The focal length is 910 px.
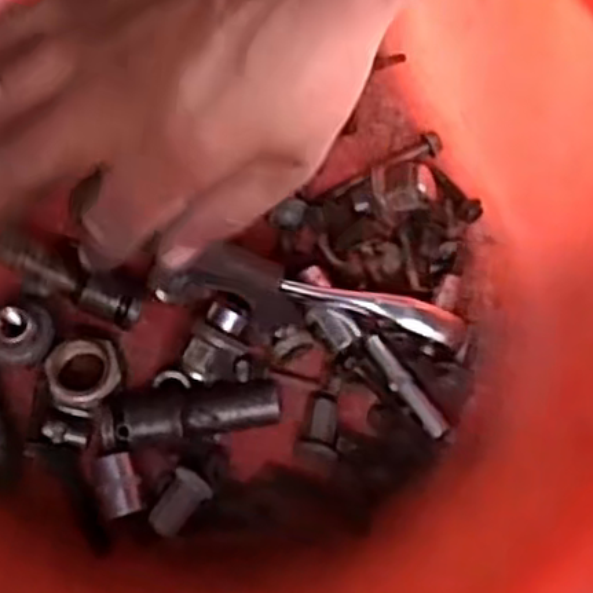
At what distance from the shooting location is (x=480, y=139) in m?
0.414

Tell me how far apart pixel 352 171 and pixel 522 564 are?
19.9 cm

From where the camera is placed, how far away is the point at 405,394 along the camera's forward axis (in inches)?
15.60

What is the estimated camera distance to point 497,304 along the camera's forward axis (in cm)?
41.4

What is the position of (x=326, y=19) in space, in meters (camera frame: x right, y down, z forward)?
(0.010, -0.090, 0.295)

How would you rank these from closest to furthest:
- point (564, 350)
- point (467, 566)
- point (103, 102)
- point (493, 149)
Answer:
point (103, 102) < point (467, 566) < point (564, 350) < point (493, 149)

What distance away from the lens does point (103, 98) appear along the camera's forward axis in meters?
0.293

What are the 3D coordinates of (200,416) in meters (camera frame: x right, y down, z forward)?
(-0.041, 0.050, 0.383)

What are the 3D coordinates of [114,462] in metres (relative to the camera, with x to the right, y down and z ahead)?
(-0.075, 0.068, 0.373)

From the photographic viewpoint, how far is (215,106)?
0.964 feet

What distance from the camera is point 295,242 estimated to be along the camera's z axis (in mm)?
421

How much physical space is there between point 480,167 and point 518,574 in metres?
0.186

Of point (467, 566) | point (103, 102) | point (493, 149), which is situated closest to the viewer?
point (103, 102)

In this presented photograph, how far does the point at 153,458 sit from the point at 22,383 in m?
0.065

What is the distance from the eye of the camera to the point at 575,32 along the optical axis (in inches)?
14.31

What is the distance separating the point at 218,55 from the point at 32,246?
0.148 meters

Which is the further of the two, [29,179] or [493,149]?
[493,149]

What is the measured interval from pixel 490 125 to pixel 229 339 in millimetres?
148

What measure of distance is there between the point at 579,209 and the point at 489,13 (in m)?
0.091

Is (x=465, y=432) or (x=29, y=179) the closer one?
(x=29, y=179)

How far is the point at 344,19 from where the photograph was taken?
0.298 meters

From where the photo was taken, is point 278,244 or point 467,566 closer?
point 467,566

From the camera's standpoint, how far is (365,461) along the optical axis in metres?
0.390
